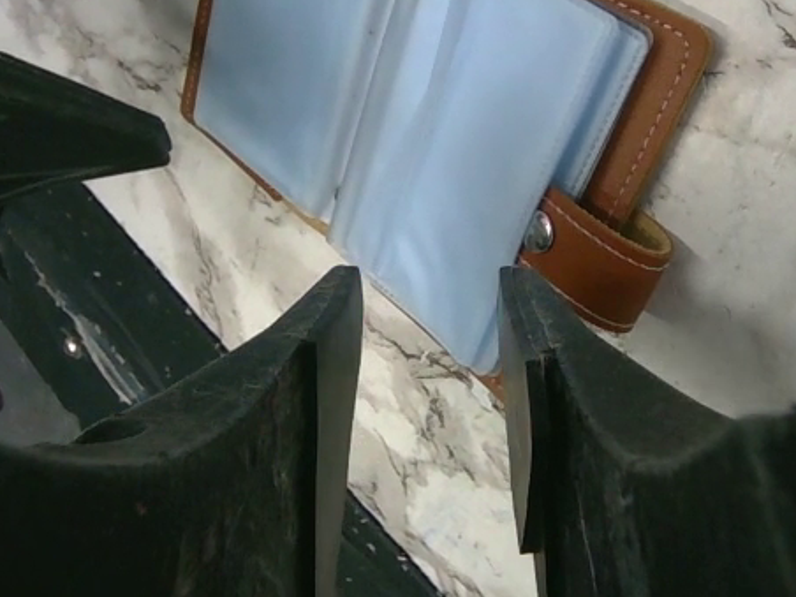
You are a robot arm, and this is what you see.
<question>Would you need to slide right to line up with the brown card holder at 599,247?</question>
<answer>yes</answer>
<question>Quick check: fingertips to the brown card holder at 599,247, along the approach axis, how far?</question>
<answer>10mm forward.</answer>
